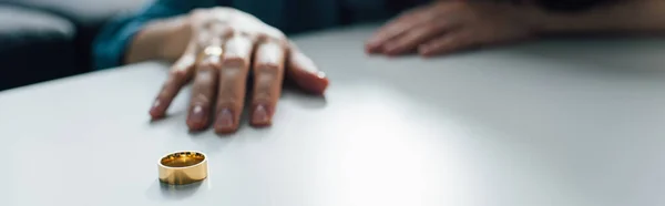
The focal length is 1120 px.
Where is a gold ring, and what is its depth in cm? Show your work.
Location: (183, 167)
Edge pixels: (160, 171), (206, 164)
Size in the image = sqrt((206 - 160)**2 + (171 - 164)**2) = 47 px
True size ~ 2.2 cm
Depth = focal length * true size / size in the image = 1120 * 2.2 / 47 = 52.4 cm
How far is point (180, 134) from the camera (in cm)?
59.3
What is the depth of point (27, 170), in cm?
54.2
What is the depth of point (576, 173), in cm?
53.5
